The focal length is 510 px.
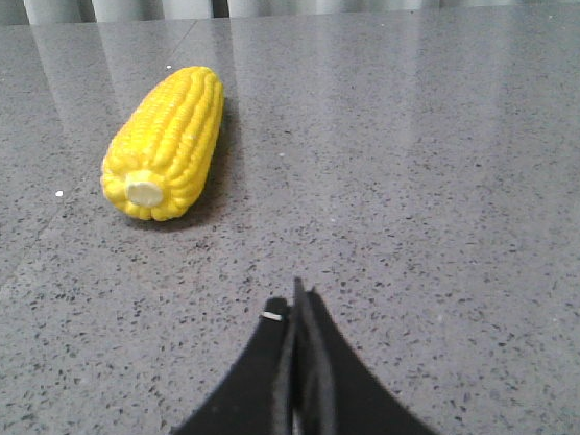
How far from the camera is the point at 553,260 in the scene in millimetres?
229

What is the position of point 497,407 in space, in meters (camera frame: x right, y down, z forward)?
(0.067, 0.061, 0.170)

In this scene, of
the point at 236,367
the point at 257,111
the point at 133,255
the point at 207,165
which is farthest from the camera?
the point at 257,111

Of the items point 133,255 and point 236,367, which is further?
point 133,255

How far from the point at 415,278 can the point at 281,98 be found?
229 millimetres

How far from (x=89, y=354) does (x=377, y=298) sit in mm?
114

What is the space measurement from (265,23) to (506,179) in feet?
1.407

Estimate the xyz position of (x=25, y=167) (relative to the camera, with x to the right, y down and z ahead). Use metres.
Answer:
(-0.167, -0.032, 0.325)

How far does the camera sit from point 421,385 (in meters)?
0.178

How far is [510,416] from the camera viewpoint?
167 mm

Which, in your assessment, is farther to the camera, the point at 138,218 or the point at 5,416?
the point at 138,218

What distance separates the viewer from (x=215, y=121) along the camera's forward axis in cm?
30.6

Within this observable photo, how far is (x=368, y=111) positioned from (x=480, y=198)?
133 mm

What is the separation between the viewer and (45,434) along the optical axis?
0.554ft

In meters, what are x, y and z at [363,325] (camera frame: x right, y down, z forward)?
(0.028, 0.042, 0.201)

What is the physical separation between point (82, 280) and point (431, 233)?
16.3cm

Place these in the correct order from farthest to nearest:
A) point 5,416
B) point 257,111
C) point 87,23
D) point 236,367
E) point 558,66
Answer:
point 87,23
point 558,66
point 257,111
point 5,416
point 236,367

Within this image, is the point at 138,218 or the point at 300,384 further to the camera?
the point at 138,218

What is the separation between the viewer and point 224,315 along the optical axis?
20.9cm

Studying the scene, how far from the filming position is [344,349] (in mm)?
89

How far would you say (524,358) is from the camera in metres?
0.186

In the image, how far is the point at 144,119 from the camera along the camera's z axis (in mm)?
264

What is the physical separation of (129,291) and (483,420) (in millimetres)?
145
